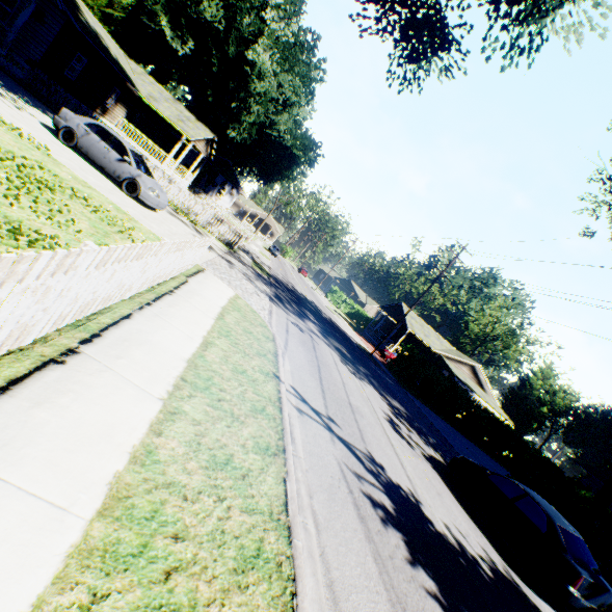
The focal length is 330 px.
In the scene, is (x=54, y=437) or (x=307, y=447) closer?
(x=54, y=437)

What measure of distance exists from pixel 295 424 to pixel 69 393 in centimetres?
411

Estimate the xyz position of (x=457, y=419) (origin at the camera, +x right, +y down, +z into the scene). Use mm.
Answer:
(13609, 10175, 29287)

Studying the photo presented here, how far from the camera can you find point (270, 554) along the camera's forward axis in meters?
3.23

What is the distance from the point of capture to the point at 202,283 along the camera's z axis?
9991mm

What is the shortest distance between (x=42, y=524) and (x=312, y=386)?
7468mm

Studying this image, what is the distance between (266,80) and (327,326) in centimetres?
2530

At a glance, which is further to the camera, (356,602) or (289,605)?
(356,602)

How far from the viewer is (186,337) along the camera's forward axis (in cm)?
611

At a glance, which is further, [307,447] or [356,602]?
[307,447]

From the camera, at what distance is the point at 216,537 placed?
9.77ft

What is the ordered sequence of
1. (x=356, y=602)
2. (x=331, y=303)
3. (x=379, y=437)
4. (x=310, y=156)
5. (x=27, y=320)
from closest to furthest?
(x=27, y=320), (x=356, y=602), (x=379, y=437), (x=310, y=156), (x=331, y=303)

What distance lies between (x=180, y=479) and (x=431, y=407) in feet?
92.2

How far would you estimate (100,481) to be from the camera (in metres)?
2.70

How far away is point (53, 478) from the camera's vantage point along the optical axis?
248cm

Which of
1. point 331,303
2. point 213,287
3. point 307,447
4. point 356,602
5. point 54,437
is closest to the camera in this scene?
point 54,437

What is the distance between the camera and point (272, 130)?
36405 mm

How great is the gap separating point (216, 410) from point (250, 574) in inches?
85.4

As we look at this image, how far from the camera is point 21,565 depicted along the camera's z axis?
1948 millimetres

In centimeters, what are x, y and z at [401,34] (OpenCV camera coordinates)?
(454, -1281, 1591)

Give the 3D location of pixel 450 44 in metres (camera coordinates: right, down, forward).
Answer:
(6.34, -11.44, 14.67)

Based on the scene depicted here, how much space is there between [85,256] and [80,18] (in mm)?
26165

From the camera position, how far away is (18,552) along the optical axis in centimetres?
199
